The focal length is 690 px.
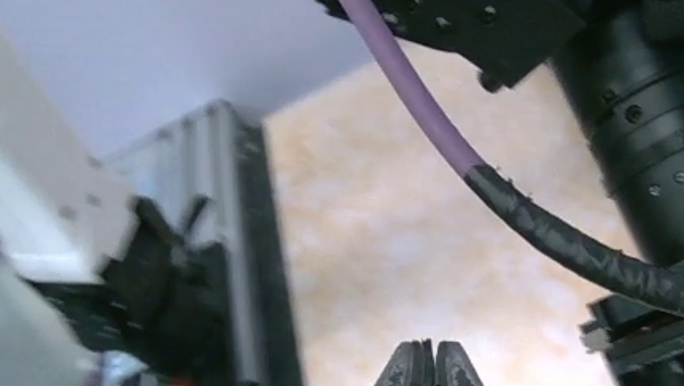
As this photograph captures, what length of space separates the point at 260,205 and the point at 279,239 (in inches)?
2.24

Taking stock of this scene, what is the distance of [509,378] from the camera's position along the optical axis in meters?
0.409

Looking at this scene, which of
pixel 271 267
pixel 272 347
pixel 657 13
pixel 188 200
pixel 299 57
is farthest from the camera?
pixel 299 57

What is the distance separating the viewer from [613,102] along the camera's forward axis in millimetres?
218

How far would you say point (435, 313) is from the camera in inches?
18.42

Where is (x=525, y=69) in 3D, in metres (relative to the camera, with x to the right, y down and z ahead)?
(0.059, -0.039, 0.218)

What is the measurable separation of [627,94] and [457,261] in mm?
285

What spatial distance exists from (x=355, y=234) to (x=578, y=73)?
0.342 meters

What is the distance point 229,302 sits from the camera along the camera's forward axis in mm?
566

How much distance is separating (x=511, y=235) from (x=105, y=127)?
1.601ft

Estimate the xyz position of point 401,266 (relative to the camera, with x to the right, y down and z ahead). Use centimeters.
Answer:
(4.5, 5.5, 51.0)

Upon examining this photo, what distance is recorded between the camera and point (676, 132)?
204 mm

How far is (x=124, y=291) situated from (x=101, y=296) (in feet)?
0.046

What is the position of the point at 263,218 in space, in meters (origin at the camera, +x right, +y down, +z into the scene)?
(-0.067, 0.024, 0.627)

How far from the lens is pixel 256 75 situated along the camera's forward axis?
774 mm

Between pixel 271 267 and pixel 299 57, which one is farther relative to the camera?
pixel 299 57

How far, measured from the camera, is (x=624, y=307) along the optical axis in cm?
20.9

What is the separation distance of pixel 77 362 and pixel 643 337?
1.685 feet

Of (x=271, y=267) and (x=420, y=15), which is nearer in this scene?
(x=420, y=15)

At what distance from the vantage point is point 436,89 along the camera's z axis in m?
0.624

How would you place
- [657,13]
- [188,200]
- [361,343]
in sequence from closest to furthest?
[657,13] < [361,343] < [188,200]

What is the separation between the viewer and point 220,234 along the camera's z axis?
2.073 feet

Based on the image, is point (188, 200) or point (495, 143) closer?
point (495, 143)
